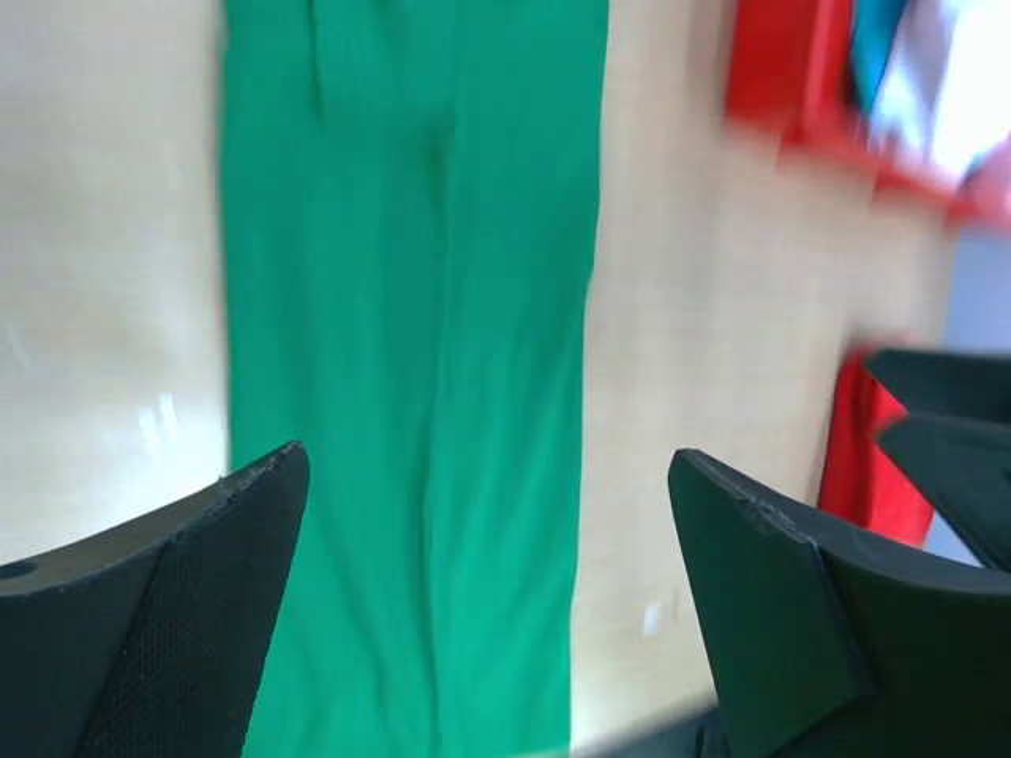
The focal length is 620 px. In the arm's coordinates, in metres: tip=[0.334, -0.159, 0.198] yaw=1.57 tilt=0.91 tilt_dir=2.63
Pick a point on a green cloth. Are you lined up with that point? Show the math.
Green cloth: pixel (413, 146)
Where the gripper would land if it went straight down: (295, 382)
Gap right in the picture ≈ 0.060 m
Gap up in the picture ≈ 0.117 m
Picture right, in the arm's axes = (cos(yaw), sin(yaw)) = (cos(1.57), sin(1.57)) = (0.001, 1.000)
Picture up, in the arm's axes = (-sin(yaw), cos(yaw)) = (-1.000, 0.001)
Move = gap right × picture right + gap up × picture up = 0.060 × (0.001, 1.000) + 0.117 × (-1.000, 0.001) = (-0.117, 0.060) m
New position = tip + move = (0.334, -0.159) + (-0.117, 0.060) = (0.217, -0.099) m
Distance to move = √((-0.117)² + 0.060²) = 0.131 m
Lined up (within 0.02 m)? 0.131 ≥ 0.02, so no
